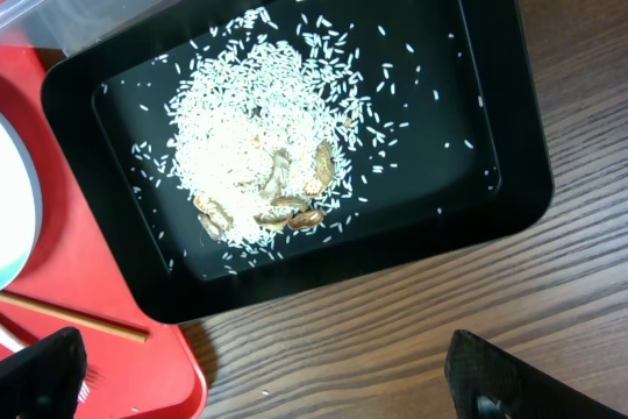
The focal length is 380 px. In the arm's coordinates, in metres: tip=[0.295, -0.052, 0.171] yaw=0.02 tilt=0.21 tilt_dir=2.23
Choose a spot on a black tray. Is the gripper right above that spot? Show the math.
Black tray: at (463, 196)
Spot straight below the gripper: (297, 194)
Offset right in the image ≈ 0.110 m
Offset up in the image ≈ 0.003 m
Image right, in the arm's axes = (cos(yaw), sin(yaw)) = (cos(0.02), sin(0.02)) = (1.000, 0.020)
Image up, in the arm's axes = (-sin(yaw), cos(yaw)) = (-0.020, 1.000)
Move = offset right * image right + offset up * image up = 0.110 * (1.000, 0.020) + 0.003 * (-0.020, 1.000) = (0.110, 0.005) m
Target = tip + move = (0.295, -0.052) + (0.110, 0.005) = (0.405, -0.047) m
Distance to move = sqrt(0.110^2 + 0.005^2) = 0.110 m
Lined up (within 0.02 m)? 0.110 >= 0.02, so no
